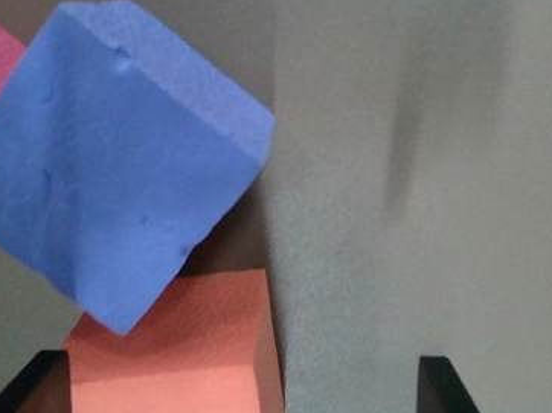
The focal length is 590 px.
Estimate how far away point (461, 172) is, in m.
0.20
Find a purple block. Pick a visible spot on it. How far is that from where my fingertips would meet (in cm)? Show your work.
Where the fingertips would meet: pixel (245, 386), depth ~ 16.4 cm
Purple block: pixel (102, 165), depth ~ 13.9 cm
Forward = object depth - fingertip depth = 13.9 - 16.4 = -2.5 cm
Right of the fingertips ~ -3.2 cm
Down from the fingertips ~ -6.2 cm
Total distance = sqrt(forward**2 + right**2 + down**2) = sqrt((-2.5)**2 + (-3.2)**2 + (-6.2)**2) = 7.4 cm
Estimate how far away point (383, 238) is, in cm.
20.5
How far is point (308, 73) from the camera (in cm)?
19.0
